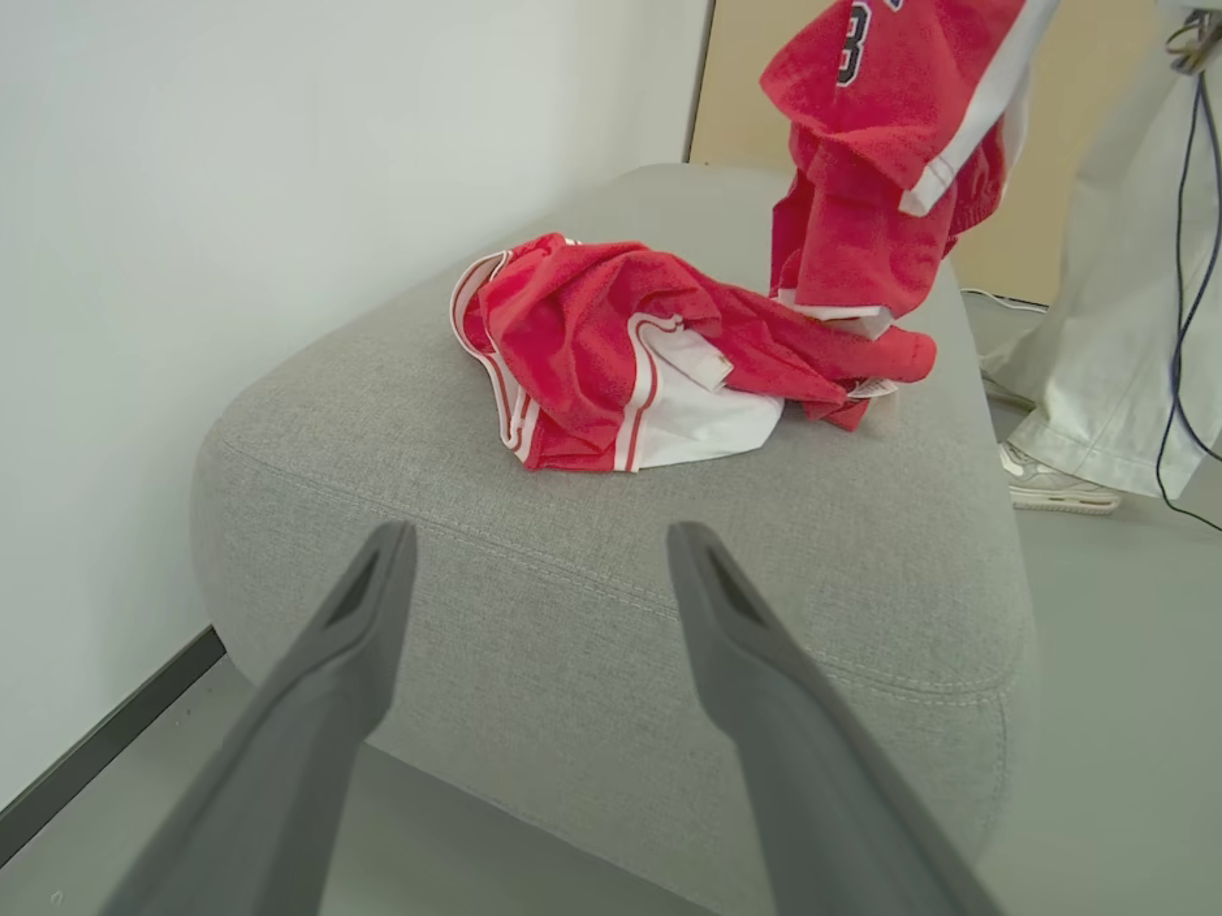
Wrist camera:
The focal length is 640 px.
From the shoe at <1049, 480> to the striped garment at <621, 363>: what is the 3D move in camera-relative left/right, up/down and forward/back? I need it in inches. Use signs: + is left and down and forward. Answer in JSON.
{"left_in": 29.1, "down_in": -1.9, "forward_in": -24.5}

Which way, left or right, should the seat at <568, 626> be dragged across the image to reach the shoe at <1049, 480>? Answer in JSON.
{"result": "right"}

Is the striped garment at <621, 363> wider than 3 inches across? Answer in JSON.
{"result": true}

